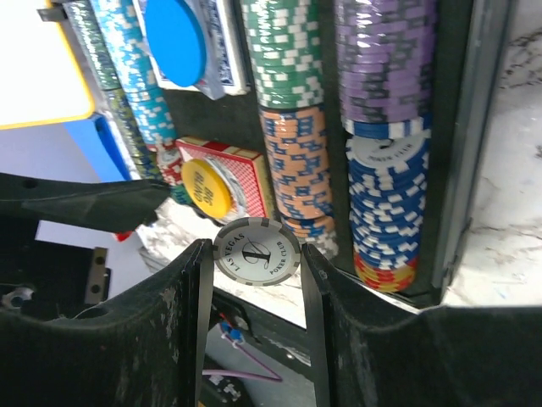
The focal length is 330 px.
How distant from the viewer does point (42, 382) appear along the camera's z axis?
0.134 ft

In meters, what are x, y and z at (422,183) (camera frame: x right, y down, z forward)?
(0.070, -0.010, 0.155)

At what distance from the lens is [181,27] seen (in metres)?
0.17

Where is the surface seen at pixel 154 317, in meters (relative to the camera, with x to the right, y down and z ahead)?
(-0.025, 0.024, 0.071)

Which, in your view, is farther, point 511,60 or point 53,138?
point 53,138

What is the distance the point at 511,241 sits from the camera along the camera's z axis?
19.6 cm

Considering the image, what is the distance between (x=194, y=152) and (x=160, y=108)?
4.8cm

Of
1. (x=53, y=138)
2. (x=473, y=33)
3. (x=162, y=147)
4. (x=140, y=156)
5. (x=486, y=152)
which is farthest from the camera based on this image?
(x=53, y=138)

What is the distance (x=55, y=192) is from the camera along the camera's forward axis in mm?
187

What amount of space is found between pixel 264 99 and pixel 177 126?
0.431ft

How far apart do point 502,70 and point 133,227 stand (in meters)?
0.22

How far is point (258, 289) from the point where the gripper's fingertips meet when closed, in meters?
0.34

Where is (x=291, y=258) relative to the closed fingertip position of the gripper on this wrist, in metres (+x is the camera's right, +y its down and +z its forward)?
(0.014, 0.004, 0.003)

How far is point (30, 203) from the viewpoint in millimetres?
184

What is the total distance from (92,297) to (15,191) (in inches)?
3.14

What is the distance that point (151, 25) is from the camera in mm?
190

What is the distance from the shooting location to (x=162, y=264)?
74.5 cm

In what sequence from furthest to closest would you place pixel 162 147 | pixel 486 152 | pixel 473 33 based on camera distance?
pixel 162 147 > pixel 486 152 > pixel 473 33

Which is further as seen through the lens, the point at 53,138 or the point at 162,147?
the point at 53,138

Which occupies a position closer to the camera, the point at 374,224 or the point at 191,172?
the point at 374,224

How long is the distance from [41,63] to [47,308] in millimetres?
360

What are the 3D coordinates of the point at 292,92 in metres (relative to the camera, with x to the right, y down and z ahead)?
(0.009, -0.055, 0.160)

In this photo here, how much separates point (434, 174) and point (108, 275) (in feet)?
0.72

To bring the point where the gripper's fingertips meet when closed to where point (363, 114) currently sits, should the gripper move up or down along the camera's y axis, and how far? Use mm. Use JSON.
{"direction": "up", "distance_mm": 58}

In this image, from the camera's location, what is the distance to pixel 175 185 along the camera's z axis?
0.31 meters

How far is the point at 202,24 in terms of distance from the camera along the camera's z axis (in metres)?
0.18

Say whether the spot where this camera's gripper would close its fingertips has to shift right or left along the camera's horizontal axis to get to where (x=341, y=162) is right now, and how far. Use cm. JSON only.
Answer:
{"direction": "right", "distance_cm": 4.3}
